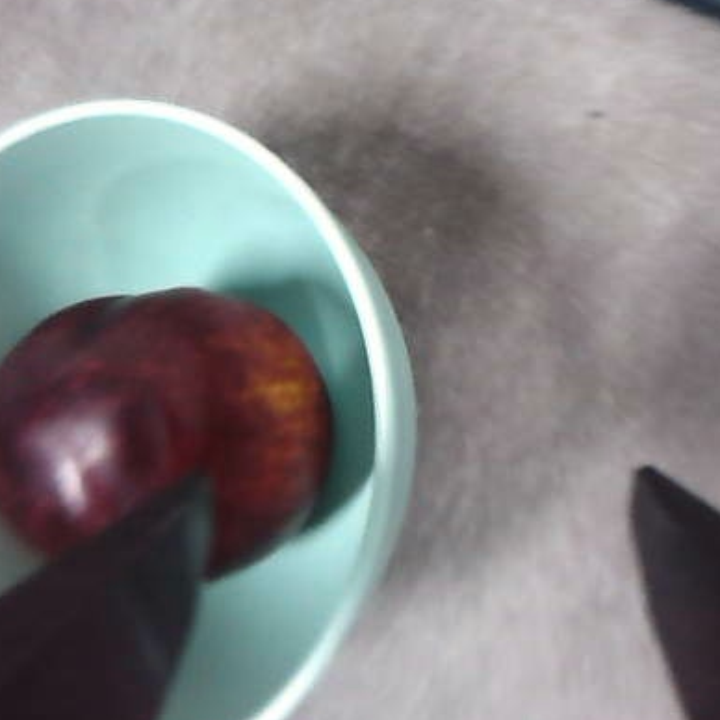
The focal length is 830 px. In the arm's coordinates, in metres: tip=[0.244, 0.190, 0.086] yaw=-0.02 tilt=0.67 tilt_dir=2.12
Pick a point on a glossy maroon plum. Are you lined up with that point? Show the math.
Glossy maroon plum: at (132, 392)
Where the gripper would land if it went straight down: (528, 483)
Error right in the image ≈ -0.052 m
Error up in the image ≈ 0.016 m
Image right, in the arm's axes = (cos(yaw), sin(yaw)) = (cos(-0.02), sin(-0.02)) = (1.000, -0.020)
Image up, in the arm's axes = (-sin(yaw), cos(yaw)) = (0.020, 1.000)
Move = error right * image right + error up * image up = -0.052 * (1.000, -0.020) + 0.016 * (0.020, 1.000) = (-0.052, 0.017) m
Goal = tip + move = (0.244, 0.190) + (-0.052, 0.017) = (0.192, 0.207) m
Length of the move = sqrt((-0.052)^2 + 0.017^2) = 0.055 m
Lined up (within 0.02 m)? 0.055 >= 0.02, so no
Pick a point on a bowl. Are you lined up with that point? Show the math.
Bowl: at (99, 197)
Where the gripper would land if it went straight down: (528, 483)
Error right in the image ≈ -0.075 m
Error up in the image ≈ 0.057 m
Image right, in the arm's axes = (cos(yaw), sin(yaw)) = (cos(-0.02), sin(-0.02)) = (1.000, -0.020)
Image up, in the arm's axes = (-sin(yaw), cos(yaw)) = (0.020, 1.000)
Move = error right * image right + error up * image up = -0.075 * (1.000, -0.020) + 0.057 * (0.020, 1.000) = (-0.074, 0.059) m
Goal = tip + move = (0.244, 0.190) + (-0.074, 0.059) = (0.170, 0.249) m
Length of the move = sqrt((-0.074)^2 + 0.059^2) = 0.095 m
Lined up (within 0.02 m)? 0.095 >= 0.02, so no
